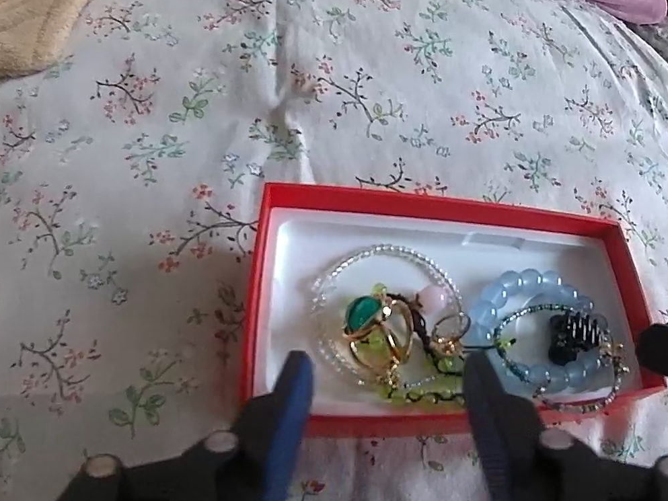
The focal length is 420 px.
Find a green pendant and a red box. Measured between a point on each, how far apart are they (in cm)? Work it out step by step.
Green pendant: at (362, 308), depth ≈ 14.6 cm
Red box: at (280, 196), depth ≈ 16.6 cm
Gap across the image ≈ 5.6 cm
Depth gap = 16.6 - 14.6 = 2.0 cm
Distance = sqrt(gap across the image^2 + depth gap^2) = sqrt(5.6^2 + 2.0^2) = 5.9 cm
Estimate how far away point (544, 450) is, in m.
0.07
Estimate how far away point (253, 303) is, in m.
0.14
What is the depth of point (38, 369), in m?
0.14
